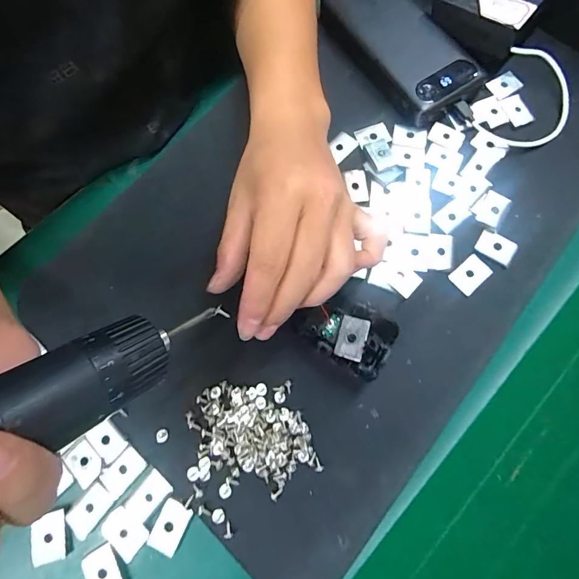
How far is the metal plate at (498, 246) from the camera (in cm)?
29.8
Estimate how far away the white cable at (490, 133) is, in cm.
32.5
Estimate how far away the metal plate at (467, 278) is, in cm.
29.1
